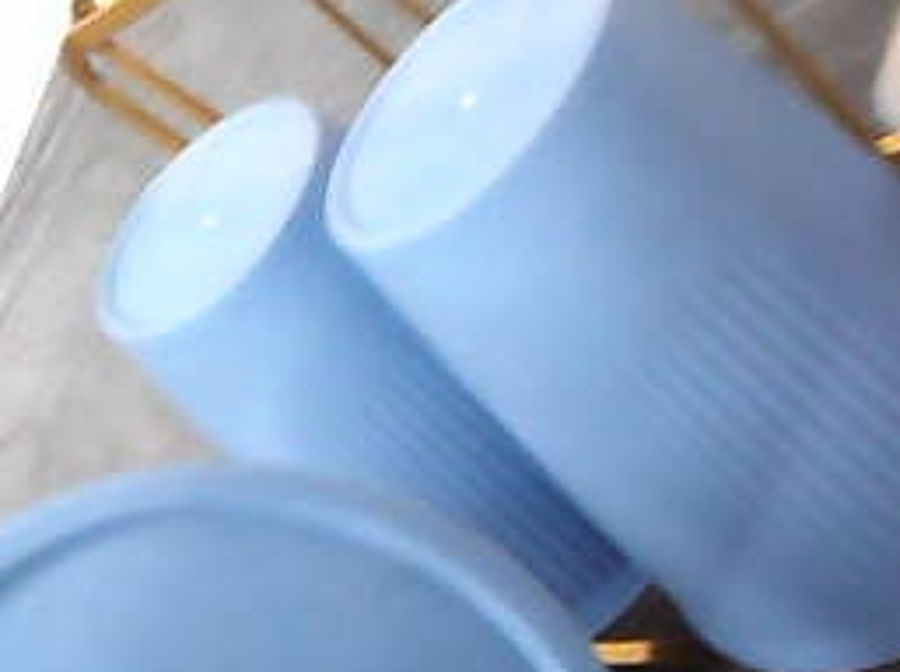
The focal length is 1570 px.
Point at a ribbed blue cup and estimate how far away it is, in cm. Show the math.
Position in the image: (800, 393)
Edges: (553, 473), (873, 154)
Span in the image = sqrt((873 - 553)**2 + (473 - 154)**2) = 452 px
Physical span ~ 6.6 cm
Distance = focal length * physical span / span in the image = 1570 * 6.6 / 452 = 22.9 cm
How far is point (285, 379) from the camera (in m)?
0.280
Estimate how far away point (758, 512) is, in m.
0.241
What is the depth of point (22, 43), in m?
1.043
